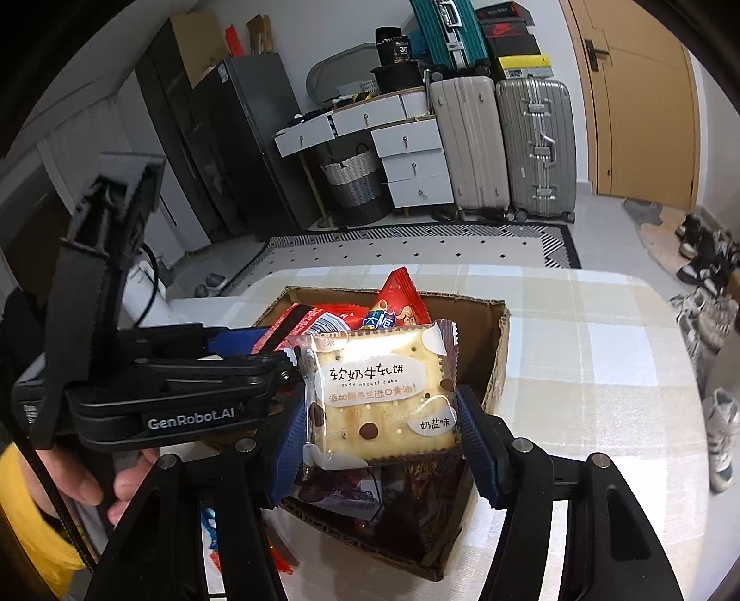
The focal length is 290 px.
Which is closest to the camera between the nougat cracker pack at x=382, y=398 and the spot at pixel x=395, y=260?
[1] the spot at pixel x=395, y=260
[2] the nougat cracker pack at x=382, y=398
2
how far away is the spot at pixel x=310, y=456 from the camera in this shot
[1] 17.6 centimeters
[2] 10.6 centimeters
2
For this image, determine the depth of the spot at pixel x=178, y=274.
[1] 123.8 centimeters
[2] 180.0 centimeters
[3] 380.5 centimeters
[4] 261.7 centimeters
4
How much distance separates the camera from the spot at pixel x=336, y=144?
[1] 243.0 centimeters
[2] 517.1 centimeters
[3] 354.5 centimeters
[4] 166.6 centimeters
4
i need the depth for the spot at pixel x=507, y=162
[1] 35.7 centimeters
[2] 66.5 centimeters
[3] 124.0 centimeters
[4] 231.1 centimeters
3
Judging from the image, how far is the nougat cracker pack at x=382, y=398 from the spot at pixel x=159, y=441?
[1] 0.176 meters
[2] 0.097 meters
2
